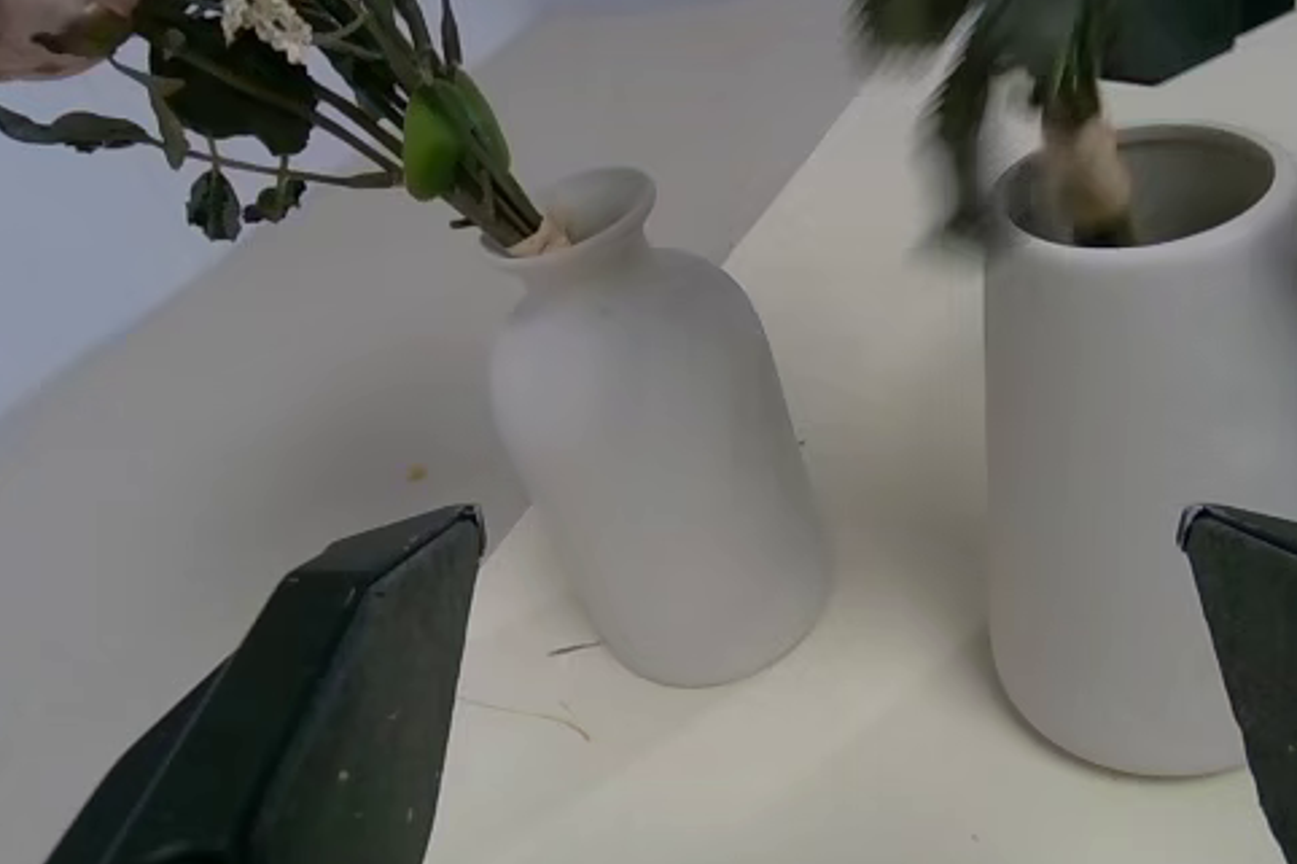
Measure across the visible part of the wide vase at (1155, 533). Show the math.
Actual size ≈ 14.7 cm
Edge pixels: (1148, 125), (1160, 776)
Size in the image = √((1160 - 1148)² + (776 - 125)²) = 651 px
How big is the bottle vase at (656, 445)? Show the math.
Actual size ≈ 14.9 cm
Edge pixels: (551, 183), (748, 675)
Size in the image = √((748 - 551)² + (675 - 183)²) = 530 px
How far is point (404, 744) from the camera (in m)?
0.08
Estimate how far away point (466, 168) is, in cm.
24.3
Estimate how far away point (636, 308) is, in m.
0.25
